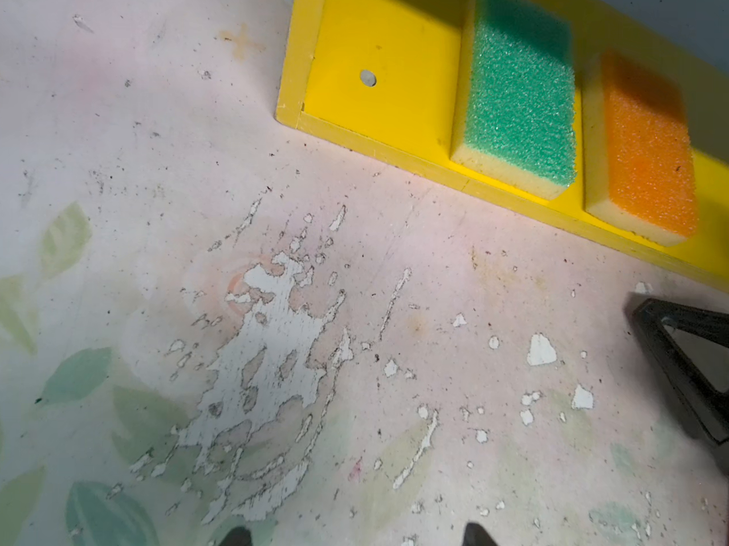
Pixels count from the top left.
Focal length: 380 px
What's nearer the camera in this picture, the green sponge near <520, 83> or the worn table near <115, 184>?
The worn table.

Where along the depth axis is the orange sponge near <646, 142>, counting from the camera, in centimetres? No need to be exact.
26 centimetres.

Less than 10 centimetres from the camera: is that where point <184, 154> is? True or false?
False.

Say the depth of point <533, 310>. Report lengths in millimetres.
230 millimetres.

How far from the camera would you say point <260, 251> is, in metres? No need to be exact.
0.19 metres.

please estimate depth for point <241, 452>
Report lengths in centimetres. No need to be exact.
15 centimetres.

